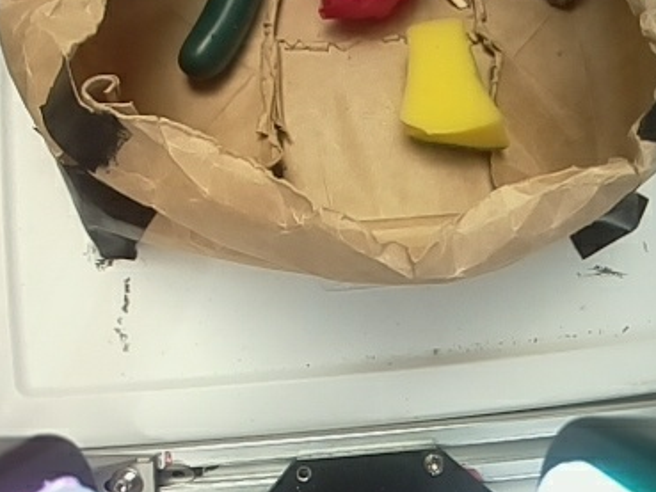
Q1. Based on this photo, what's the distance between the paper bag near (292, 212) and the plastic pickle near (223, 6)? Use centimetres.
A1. 16.1 cm

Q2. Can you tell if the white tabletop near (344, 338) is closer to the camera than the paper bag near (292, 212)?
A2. no

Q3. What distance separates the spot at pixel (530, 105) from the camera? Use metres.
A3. 0.295 m

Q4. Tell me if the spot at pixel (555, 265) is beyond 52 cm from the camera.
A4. no

